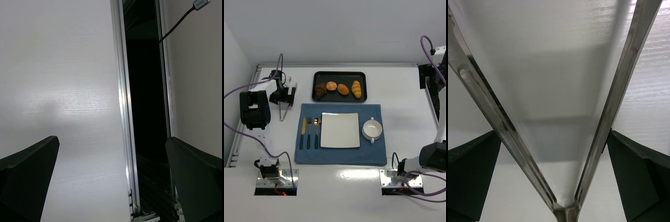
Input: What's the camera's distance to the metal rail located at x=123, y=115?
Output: 49 cm
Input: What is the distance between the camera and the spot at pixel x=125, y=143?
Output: 49 cm
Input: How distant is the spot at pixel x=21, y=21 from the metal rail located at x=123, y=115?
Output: 32 cm
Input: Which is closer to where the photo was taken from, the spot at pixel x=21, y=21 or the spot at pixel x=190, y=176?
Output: the spot at pixel x=190, y=176
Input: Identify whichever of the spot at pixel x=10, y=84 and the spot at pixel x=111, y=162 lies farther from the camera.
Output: the spot at pixel x=111, y=162
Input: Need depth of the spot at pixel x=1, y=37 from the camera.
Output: 39 cm
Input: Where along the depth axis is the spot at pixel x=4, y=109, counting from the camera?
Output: 39 cm
